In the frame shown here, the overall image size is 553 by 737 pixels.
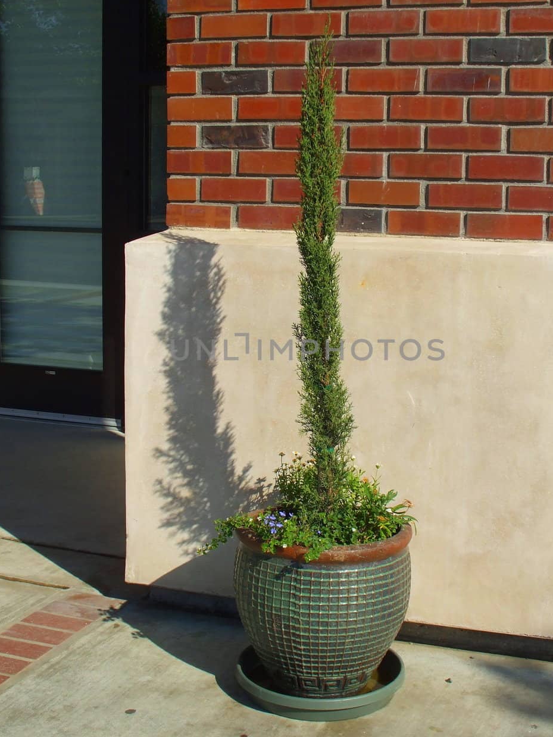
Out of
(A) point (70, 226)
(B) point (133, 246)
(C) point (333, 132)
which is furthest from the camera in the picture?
(A) point (70, 226)

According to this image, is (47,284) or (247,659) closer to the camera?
(247,659)

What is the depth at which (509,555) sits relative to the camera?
360 centimetres

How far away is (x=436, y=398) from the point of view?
3.63 metres

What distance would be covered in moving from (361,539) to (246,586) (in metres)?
0.39

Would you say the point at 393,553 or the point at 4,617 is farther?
the point at 4,617

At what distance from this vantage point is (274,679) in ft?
11.1

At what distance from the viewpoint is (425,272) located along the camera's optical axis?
358 cm

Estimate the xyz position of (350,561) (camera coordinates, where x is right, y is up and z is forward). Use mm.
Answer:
(222, -576, 3156)

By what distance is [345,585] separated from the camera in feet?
10.3

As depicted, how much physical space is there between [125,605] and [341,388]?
1.47 metres

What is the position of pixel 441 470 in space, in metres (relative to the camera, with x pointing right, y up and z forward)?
(0.57, -0.35, 3.65)

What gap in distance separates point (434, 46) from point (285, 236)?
33.2 inches

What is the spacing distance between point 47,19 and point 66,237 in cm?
141

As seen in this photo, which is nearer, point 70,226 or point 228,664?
point 228,664

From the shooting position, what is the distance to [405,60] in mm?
3640

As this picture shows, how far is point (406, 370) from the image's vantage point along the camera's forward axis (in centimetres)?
365

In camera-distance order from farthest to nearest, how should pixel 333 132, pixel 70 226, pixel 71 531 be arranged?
pixel 70 226, pixel 71 531, pixel 333 132

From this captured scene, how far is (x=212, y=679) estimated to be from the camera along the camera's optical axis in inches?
140

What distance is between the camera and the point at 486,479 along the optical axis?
3.60m

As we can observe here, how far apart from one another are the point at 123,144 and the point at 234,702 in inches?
163

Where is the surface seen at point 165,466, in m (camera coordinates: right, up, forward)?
(-0.42, -0.37, 3.98)

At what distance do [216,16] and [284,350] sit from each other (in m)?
1.27
